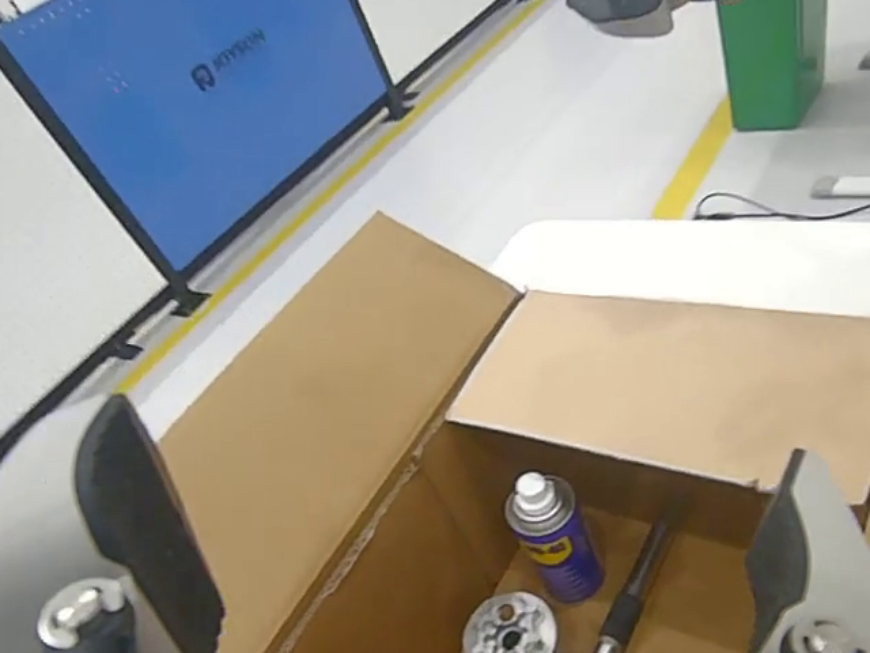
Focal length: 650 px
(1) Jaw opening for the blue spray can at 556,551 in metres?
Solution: 0.040 metres
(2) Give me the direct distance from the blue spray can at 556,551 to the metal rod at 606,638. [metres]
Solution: 0.067 metres
